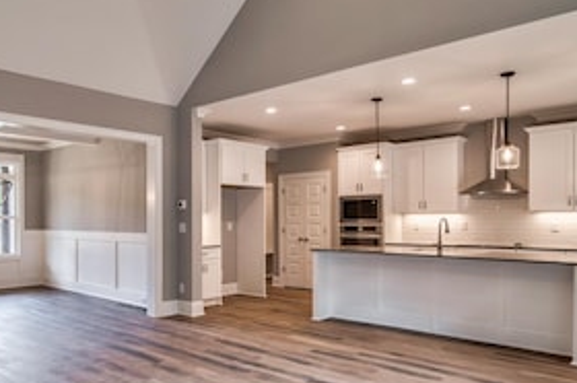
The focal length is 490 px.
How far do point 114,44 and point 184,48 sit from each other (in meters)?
0.87

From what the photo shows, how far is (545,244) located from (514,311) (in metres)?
2.61

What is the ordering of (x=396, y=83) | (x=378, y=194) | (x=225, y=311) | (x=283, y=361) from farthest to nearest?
(x=378, y=194) → (x=225, y=311) → (x=396, y=83) → (x=283, y=361)

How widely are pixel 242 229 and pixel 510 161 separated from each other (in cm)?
451

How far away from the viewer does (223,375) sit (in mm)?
3892

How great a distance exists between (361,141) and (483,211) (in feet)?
7.68

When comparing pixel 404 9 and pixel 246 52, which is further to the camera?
pixel 246 52

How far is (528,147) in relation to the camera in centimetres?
741

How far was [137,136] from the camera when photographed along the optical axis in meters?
6.33

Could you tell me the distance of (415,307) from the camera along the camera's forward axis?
18.5ft

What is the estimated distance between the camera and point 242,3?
5655 millimetres

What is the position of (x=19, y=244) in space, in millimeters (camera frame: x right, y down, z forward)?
(-5186, 1024, 8757)

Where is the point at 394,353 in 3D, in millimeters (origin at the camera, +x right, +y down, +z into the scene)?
(963, 1560, 4681)

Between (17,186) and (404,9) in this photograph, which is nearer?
(404,9)

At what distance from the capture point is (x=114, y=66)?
567 centimetres

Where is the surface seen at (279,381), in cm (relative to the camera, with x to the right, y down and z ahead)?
(-10, 152, 377)

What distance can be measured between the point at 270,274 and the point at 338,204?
2.17m

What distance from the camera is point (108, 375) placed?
381cm

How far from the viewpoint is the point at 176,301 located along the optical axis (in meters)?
6.61

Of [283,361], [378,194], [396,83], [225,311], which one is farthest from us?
[378,194]

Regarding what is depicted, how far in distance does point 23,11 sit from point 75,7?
19.0 inches

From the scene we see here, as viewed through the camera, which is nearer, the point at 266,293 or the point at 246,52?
the point at 246,52

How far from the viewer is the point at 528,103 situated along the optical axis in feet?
22.4
